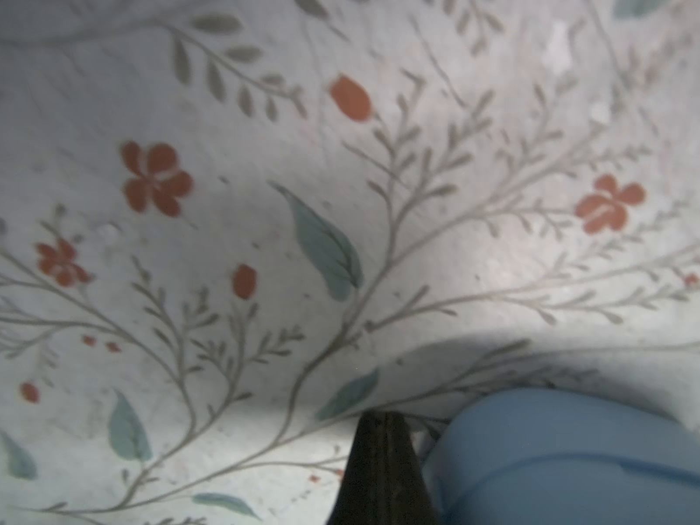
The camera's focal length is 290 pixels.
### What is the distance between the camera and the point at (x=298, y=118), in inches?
2.5 inches.

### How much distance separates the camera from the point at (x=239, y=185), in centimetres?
Close to 6.9 centimetres.

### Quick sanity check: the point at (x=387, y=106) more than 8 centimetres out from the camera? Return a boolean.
false

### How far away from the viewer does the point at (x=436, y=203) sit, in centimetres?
About 6.6 centimetres.

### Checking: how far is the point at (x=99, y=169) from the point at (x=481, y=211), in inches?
That's roughly 3.4 inches.

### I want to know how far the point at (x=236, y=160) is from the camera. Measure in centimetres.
Roughly 6.7 centimetres.

